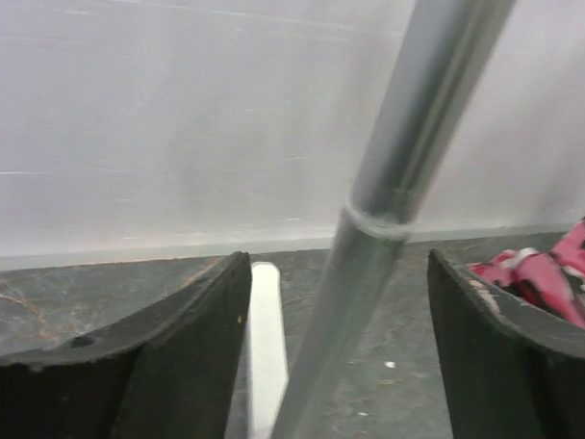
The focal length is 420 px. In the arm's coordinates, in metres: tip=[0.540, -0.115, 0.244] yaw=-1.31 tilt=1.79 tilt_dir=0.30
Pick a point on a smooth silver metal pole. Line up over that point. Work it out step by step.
Smooth silver metal pole: at (464, 5)
Going straight down, the gripper lands at: (338, 261)
Error right in the picture ≈ 0.012 m
Error up in the picture ≈ -0.007 m (measured in the arm's xy plane; from this camera angle, the point appears above the landing spot)
Picture right, in the arm's axes = (cos(yaw), sin(yaw)) = (cos(-1.31), sin(-1.31)) = (0.258, -0.966)
Picture up, in the arm's axes = (-sin(yaw), cos(yaw)) = (0.966, 0.258)
Move = error right × picture right + error up × picture up = 0.012 × (0.258, -0.966) + (-0.007) × (0.966, 0.258) = (-0.004, -0.013) m
Target = tip + move = (0.540, -0.115) + (-0.004, -0.013) = (0.536, -0.128) m
Length of the move = √((-0.004)² + (-0.013)²) = 0.014 m
Lined up already (within 0.02 m)? 0.014 < 0.02, so yes
